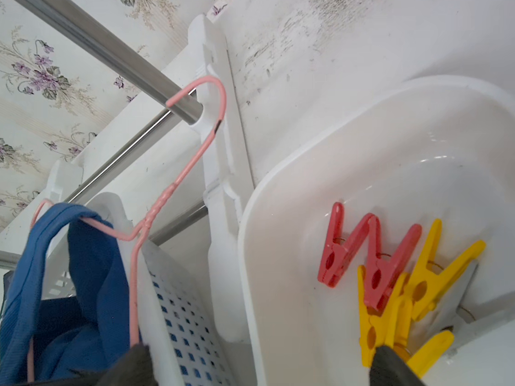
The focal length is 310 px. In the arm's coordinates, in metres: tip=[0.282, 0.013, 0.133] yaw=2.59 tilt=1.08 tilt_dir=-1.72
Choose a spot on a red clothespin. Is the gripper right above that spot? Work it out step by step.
Red clothespin: at (338, 252)
Where the gripper would land: (382, 362)
Error right in the picture ≈ -0.015 m
Error up in the picture ≈ 0.063 m
Picture right, in the arm's axes = (cos(yaw), sin(yaw)) = (cos(2.59), sin(2.59)) = (-0.852, 0.524)
Picture up, in the arm's axes = (-sin(yaw), cos(yaw)) = (-0.524, -0.852)
Move = error right · picture right + error up · picture up = -0.015 · (-0.852, 0.524) + 0.063 · (-0.524, -0.852) = (-0.020, -0.062) m
Goal = tip + move = (0.282, 0.013) + (-0.020, -0.062) = (0.262, -0.049) m
Distance to move = √((-0.020)² + (-0.062)²) = 0.065 m
Lined up (within 0.02 m)? 0.065 ≥ 0.02, so no
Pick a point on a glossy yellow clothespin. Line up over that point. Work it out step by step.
Glossy yellow clothespin: at (427, 286)
Where the gripper would land: (382, 362)
Error right in the picture ≈ 0.034 m
Error up in the picture ≈ 0.037 m
Picture right, in the arm's axes = (cos(yaw), sin(yaw)) = (cos(2.59), sin(2.59)) = (-0.852, 0.524)
Picture up, in the arm's axes = (-sin(yaw), cos(yaw)) = (-0.524, -0.852)
Move = error right · picture right + error up · picture up = 0.034 · (-0.852, 0.524) + 0.037 · (-0.524, -0.852) = (-0.048, -0.014) m
Goal = tip + move = (0.282, 0.013) + (-0.048, -0.014) = (0.234, -0.001) m
Distance to move = √((-0.048)² + (-0.014)²) = 0.050 m
Already lined up (within 0.02 m)? 0.050 ≥ 0.02, so no
